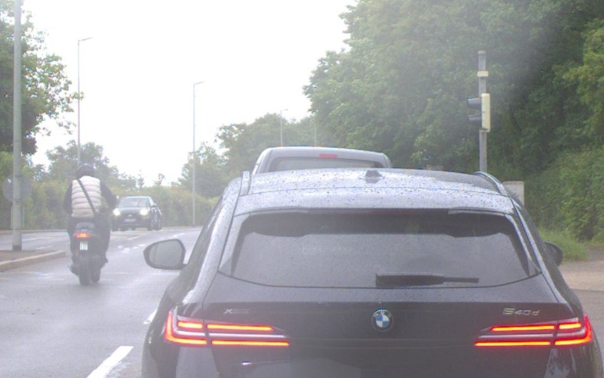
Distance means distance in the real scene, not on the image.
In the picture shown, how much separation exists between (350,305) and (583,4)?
46.5 meters

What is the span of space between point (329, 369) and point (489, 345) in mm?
581

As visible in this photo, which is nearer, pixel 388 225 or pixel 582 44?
pixel 388 225

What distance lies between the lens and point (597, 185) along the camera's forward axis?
164ft

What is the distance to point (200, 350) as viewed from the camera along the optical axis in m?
7.59

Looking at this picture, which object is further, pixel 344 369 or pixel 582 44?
pixel 582 44

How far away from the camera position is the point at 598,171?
49192mm

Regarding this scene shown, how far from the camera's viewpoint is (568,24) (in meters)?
52.3

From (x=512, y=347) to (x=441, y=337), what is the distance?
0.26 m

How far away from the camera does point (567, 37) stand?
56.4 metres

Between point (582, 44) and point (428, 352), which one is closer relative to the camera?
point (428, 352)

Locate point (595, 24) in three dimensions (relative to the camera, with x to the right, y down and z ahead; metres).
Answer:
(7.89, -4.38, 56.33)

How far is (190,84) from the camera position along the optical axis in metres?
7.68

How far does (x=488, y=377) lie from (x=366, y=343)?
46 cm

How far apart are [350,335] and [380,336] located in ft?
0.36

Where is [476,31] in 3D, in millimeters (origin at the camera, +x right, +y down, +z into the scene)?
(4419, -3952, 53018)

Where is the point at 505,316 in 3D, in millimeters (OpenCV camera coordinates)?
(736, 457, 7596)

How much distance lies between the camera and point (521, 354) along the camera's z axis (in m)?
7.56

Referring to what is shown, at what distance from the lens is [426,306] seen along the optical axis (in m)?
7.56

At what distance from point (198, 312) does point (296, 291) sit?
1.20ft

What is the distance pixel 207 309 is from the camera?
755cm
